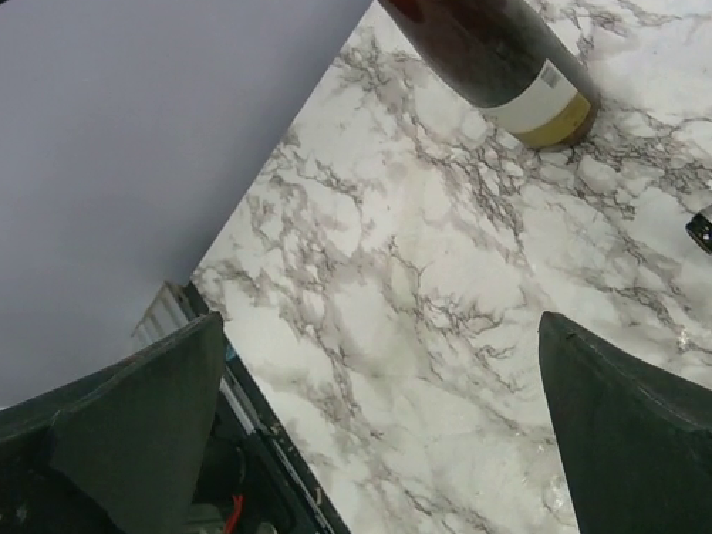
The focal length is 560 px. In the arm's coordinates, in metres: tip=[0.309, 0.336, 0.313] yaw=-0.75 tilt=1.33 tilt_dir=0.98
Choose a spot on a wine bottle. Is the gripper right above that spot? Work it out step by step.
Wine bottle: pixel (471, 27)
Where the gripper would land: (641, 428)
Gap right in the image ~ -0.018 m
Gap up in the image ~ 0.218 m
Image right, in the arm's axes = (cos(yaw), sin(yaw)) = (cos(-0.75), sin(-0.75)) = (0.732, -0.682)
Image up, in the arm's axes = (-sin(yaw), cos(yaw)) = (0.682, 0.732)
Move = gap right * image right + gap up * image up = -0.018 * (0.732, -0.682) + 0.218 * (0.682, 0.732) = (0.136, 0.172) m
Target = tip + move = (0.309, 0.336) + (0.136, 0.172) = (0.445, 0.508) m
Length of the move = sqrt(0.136**2 + 0.172**2) = 0.219 m
Lined up (within 0.02 m)? 0.219 >= 0.02, so no
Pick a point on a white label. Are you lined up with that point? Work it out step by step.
White label: pixel (543, 101)
Where the gripper would land: (641, 428)
Gap right in the image ~ -0.008 m
Gap up in the image ~ 0.217 m
Image right, in the arm's axes = (cos(yaw), sin(yaw)) = (cos(-0.75), sin(-0.75)) = (0.732, -0.682)
Image up, in the arm's axes = (-sin(yaw), cos(yaw)) = (0.682, 0.732)
Move = gap right * image right + gap up * image up = -0.008 * (0.732, -0.682) + 0.217 * (0.682, 0.732) = (0.142, 0.164) m
Target = tip + move = (0.309, 0.336) + (0.142, 0.164) = (0.451, 0.500) m
Length of the move = sqrt(0.142**2 + 0.164**2) = 0.217 m
Lined up (within 0.02 m)? 0.217 >= 0.02, so no
